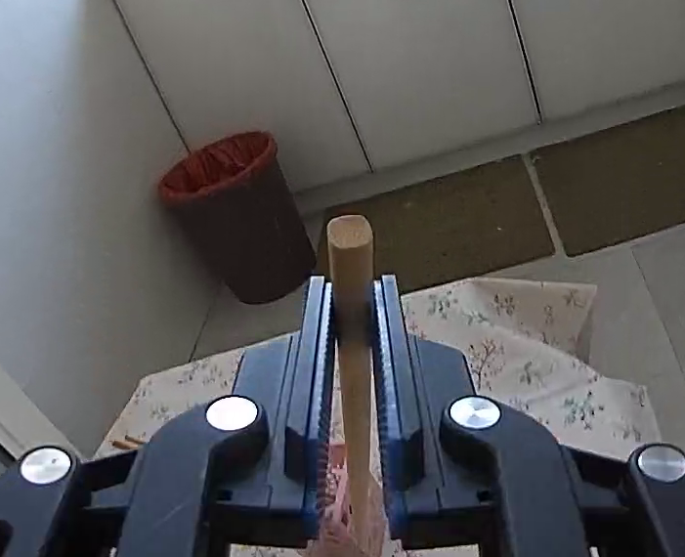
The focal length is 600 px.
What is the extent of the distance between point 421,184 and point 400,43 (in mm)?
361

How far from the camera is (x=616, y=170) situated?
115.6cm

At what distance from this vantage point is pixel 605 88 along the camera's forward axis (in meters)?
1.181

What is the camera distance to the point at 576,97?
3.945ft

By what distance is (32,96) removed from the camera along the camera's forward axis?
2.901ft

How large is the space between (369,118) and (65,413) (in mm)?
864

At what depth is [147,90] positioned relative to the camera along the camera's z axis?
123.6 cm

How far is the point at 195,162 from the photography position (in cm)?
127.4

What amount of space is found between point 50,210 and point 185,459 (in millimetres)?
949

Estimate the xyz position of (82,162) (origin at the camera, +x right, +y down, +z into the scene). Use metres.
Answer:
(-0.469, -0.191, 0.999)

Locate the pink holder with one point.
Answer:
[341,521]

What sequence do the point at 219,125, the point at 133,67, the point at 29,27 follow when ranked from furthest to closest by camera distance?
1. the point at 219,125
2. the point at 133,67
3. the point at 29,27

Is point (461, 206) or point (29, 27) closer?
point (29, 27)

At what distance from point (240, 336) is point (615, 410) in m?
0.855

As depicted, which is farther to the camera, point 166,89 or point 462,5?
point 166,89

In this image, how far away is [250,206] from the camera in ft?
3.730

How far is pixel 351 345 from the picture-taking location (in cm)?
12.7

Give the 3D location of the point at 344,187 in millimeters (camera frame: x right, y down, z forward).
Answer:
(4, -215, 1412)
